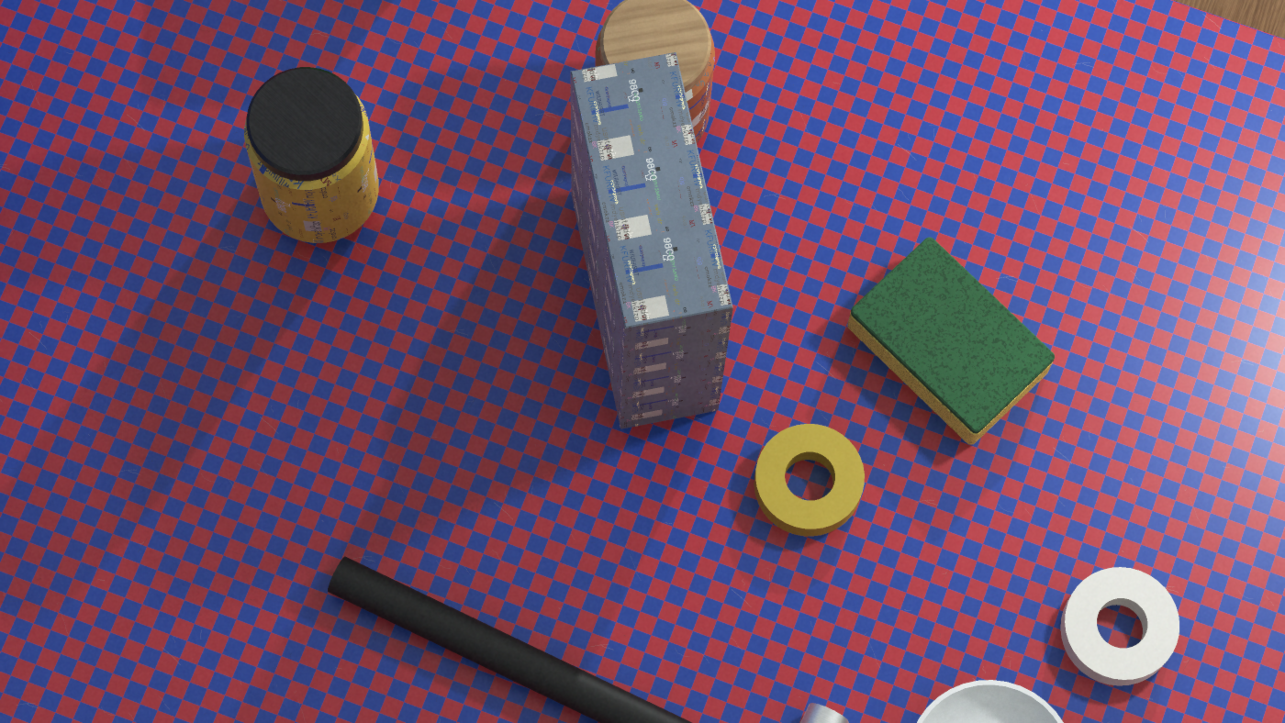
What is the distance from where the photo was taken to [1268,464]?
2.057 meters

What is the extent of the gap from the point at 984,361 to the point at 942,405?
0.127 feet

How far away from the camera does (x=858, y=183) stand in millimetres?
2109

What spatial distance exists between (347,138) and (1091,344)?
499mm

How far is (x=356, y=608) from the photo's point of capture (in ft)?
6.625

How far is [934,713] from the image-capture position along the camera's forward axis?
1.986 meters

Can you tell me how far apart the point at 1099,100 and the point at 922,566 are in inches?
13.42

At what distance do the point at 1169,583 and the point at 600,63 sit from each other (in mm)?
486

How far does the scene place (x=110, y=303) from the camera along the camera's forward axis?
6.809ft

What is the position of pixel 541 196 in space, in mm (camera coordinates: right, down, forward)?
(-66, -108, 2102)

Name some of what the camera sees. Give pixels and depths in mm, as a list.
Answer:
- jar (311,155): 1973 mm

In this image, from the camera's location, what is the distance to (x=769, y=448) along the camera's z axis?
6.676ft

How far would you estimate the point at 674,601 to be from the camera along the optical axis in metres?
2.024

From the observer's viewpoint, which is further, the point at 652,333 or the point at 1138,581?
the point at 1138,581

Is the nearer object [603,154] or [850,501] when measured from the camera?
[603,154]

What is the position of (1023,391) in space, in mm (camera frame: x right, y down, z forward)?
(243, 19, 2046)

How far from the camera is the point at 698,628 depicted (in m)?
2.019
